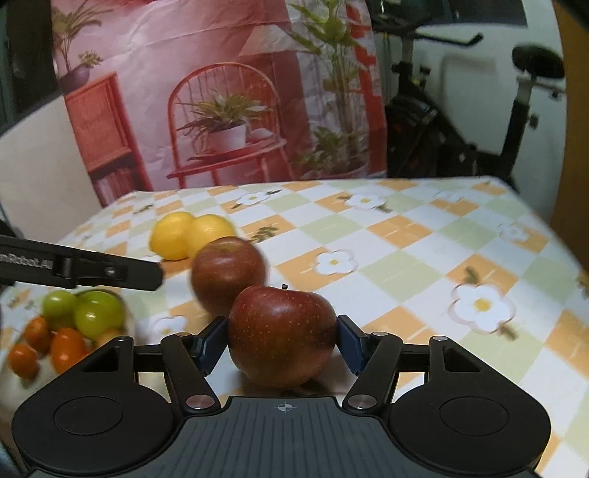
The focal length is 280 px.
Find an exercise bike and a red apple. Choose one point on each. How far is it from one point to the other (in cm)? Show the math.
Exercise bike: pixel (426, 146), depth ≈ 103.4 cm
Red apple: pixel (281, 332), depth ≈ 11.4 cm
Difference across the image ≈ 83.2 cm
Depth difference = 103.4 − 11.4 = 92.0 cm
Total distance = √(difference across the image² + depth difference²) = √(83.2² + 92.0²) = 124.0 cm
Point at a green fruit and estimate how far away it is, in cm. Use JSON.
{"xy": [58, 306], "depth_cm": 20.5}
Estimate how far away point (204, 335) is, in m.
0.11
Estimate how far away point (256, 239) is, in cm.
32.3
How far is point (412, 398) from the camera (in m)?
0.05
